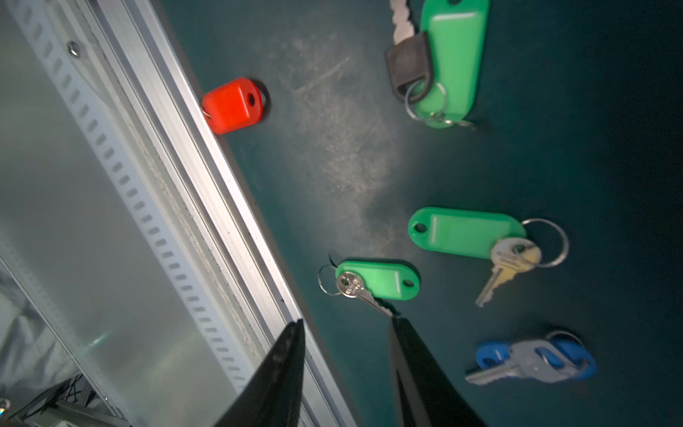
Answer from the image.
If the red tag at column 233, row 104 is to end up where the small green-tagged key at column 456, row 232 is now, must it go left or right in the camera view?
right
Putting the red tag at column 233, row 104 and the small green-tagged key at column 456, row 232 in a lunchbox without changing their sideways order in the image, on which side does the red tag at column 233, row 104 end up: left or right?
left
